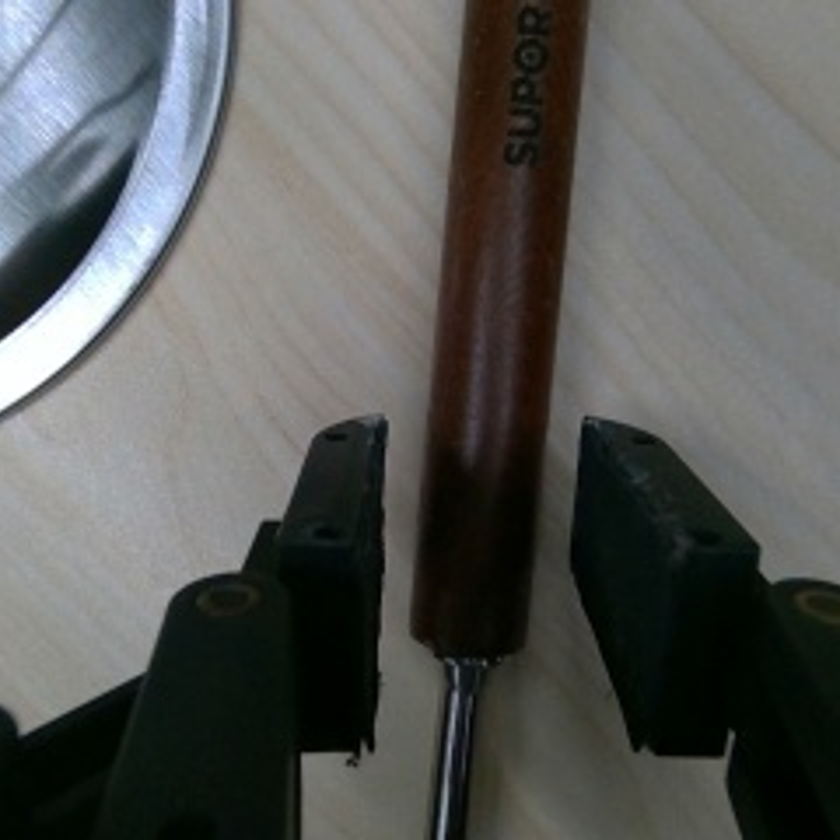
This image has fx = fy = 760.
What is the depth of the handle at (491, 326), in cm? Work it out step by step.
Real size ≈ 1.4 cm
Opposite edges: (439, 321), (554, 332)
Size in pixels = √((554 - 439)² + (332 - 321)²) = 116 px
Distance = focal length × real size / size in pixels = 760 × 1.4 / 116 = 9.2 cm
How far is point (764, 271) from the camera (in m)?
0.12
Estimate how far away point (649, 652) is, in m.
0.07
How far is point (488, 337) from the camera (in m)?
0.09
